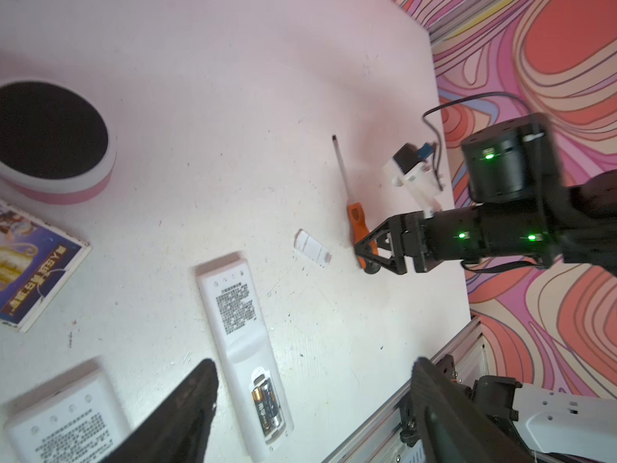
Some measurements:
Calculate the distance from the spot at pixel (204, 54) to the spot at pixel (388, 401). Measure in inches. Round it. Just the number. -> 20
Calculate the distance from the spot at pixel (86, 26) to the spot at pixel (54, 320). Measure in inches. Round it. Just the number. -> 8
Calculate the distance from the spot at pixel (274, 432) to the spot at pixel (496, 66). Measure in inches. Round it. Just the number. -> 32
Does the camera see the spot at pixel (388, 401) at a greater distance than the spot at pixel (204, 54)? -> yes
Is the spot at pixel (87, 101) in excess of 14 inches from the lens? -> no
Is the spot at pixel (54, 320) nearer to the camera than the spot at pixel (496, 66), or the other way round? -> spot at pixel (54, 320)
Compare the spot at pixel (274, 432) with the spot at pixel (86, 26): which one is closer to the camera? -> spot at pixel (86, 26)
